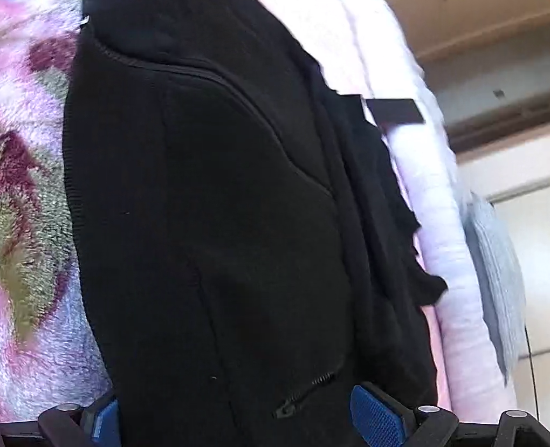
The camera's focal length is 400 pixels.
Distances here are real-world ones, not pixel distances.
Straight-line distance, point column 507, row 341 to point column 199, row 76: 72 cm.
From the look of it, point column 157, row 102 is 18 cm from the camera.
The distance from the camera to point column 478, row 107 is 232 cm.
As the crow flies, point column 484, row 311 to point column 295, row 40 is 58 cm.
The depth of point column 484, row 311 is 68 cm.
